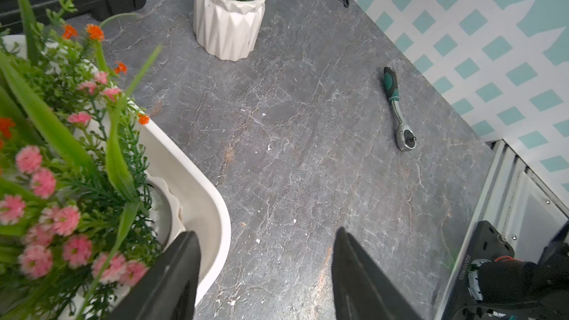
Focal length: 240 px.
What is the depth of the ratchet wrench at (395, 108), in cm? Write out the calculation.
Physical size ≈ 14.9 cm
Edge pixels: (383, 68), (409, 150)
Apparent size = √((409 − 383)² + (150 − 68)²) = 86 px
Depth = focal length × physical size ÷ apparent size = 240 × 14.9 ÷ 86 = 41.6 cm
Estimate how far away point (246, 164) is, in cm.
29.8
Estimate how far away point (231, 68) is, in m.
0.33
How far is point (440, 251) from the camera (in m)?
0.34
